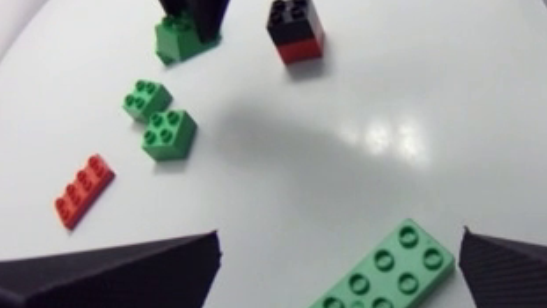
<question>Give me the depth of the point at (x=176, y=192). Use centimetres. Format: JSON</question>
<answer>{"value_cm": 28}</answer>
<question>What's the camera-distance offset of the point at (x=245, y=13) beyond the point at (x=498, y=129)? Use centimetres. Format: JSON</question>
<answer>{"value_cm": 16}</answer>
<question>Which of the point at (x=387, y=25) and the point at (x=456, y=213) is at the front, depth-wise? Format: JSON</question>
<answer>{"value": "point at (x=456, y=213)"}</answer>
